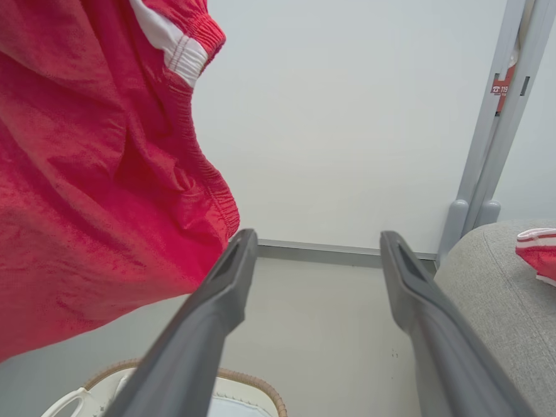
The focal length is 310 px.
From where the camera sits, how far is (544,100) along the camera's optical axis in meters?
0.554

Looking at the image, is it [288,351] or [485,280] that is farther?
[288,351]

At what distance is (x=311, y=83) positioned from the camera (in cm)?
65.3

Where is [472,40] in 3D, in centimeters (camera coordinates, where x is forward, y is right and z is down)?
(54.8, 35.7, -31.0)

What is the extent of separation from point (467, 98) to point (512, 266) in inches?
15.82

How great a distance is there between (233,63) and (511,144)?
23.81 inches

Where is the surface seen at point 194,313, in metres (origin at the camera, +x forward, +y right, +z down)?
(0.076, -0.020, 0.026)

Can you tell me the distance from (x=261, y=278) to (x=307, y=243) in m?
0.159

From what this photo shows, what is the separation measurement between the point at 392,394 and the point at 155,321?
55.6 centimetres

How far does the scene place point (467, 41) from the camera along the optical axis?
55.0 centimetres

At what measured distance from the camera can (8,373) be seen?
63.7 cm

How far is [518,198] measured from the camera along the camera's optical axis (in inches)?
25.46

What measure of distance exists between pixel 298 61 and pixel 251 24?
112 millimetres

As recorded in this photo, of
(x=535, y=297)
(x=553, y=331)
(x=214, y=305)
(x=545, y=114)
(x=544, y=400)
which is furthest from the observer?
(x=545, y=114)

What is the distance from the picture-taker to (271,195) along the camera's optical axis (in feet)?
2.609

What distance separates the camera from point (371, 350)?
0.617 meters

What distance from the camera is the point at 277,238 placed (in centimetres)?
85.3

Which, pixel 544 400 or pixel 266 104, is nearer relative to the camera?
pixel 544 400

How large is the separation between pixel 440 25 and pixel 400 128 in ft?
0.627

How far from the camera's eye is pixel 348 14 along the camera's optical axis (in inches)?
22.92

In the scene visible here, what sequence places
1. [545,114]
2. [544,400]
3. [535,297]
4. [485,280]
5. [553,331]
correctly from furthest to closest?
[545,114] > [485,280] > [535,297] > [553,331] > [544,400]

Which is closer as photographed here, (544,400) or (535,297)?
(544,400)

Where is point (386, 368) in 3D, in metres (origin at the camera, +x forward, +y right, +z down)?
(0.577, 0.221, 0.324)
